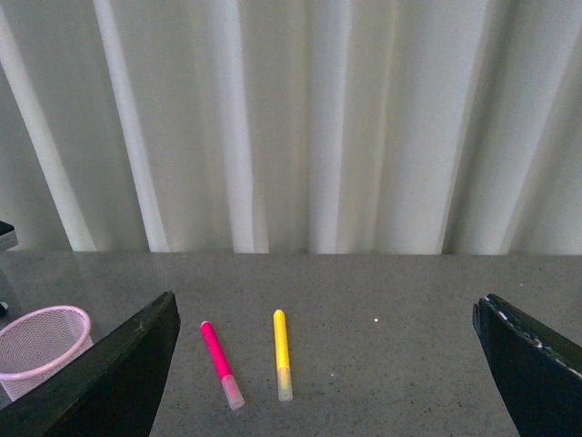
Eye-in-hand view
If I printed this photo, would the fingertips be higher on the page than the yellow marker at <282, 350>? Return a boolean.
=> True.
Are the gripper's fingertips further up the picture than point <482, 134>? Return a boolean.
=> False.
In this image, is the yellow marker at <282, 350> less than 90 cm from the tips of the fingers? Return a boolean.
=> true
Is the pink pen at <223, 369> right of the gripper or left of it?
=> That's left.
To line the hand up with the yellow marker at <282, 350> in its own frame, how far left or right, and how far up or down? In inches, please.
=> The gripper should go 0.8 in left and 11.0 in down.
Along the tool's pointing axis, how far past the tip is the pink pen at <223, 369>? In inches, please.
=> Roughly 7.9 in.
